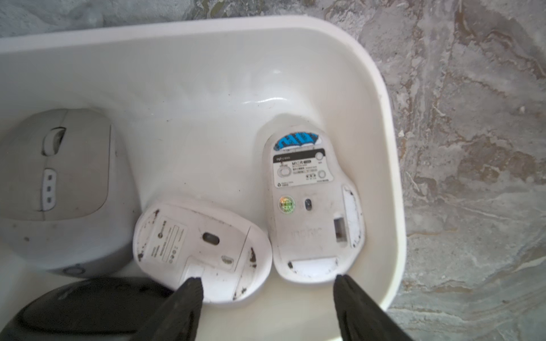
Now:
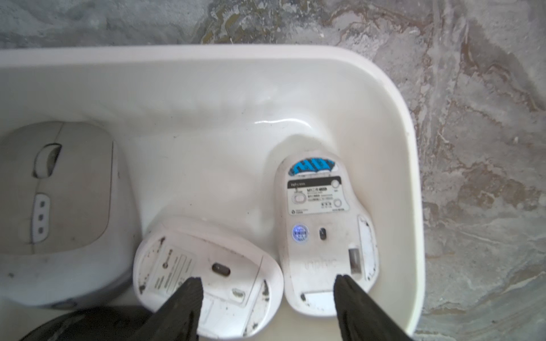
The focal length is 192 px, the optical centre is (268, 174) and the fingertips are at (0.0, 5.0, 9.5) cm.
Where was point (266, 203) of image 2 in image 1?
[255, 178]
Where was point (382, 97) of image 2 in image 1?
[355, 63]
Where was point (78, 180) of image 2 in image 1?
[80, 157]
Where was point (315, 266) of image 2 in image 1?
[301, 235]
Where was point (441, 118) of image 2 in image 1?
[435, 90]
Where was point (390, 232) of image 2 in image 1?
[373, 198]
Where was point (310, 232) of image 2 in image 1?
[295, 203]
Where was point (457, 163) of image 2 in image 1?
[455, 137]
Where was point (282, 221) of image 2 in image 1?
[269, 194]
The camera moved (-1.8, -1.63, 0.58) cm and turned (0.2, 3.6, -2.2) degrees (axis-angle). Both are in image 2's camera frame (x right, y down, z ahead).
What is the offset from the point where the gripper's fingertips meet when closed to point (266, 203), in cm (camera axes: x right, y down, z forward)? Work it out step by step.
Same point in image 1: (255, 178)
Lens distortion: small, but non-square pixels can throw off triangulation
Depth by eye ≈ 15.2 cm
Right of the camera = (x - centre x) × depth / focal length = (266 - 268) × 15.2 / 192 = -0.2 cm
Down from the camera = (y - centre y) × depth / focal length = (203 - 174) × 15.2 / 192 = 2.3 cm
From the fingertips = (right, down, depth) - fingertips = (-0.2, 2.3, 15.2) - (0.0, 5.0, 9.5) = (-0.2, -2.7, 5.7) cm
Between the fingers? no
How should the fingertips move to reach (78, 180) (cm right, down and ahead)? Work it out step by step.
Same point in image 1: (80, 157)
Lens distortion: small
Corrected for the turn = (80, 157) rotated by (-0.2, -3.6, 2.2) degrees = (56, 149)
Parallax in y = 149 - 180 = -31 px
Pixels from centre = 149 - 174 = -25 px
Depth = (focal length × move down - pixels from centre × move ahead) / parallax = (192 × (-1.63) - (-25) × 0.58) / (-31) = (-312.96 - (-14.5)) / (-31) = -298.46 / (-31) = 9.6 cm
Right of the camera = (x - centre x) × depth / focal length = (78 - 268) × 9.6 / 192 = -9.5 cm
Down from the camera = (y - centre y) × depth / focal length = (180 - 174) × 9.6 / 192 = 0.3 cm
From the fingertips = (right, down, depth) - fingertips = (-9.5, 0.3, 9.6) - (0.0, 5.0, 9.5) = (-9.5, -4.7, 0.1) cm
Between the fingers? no
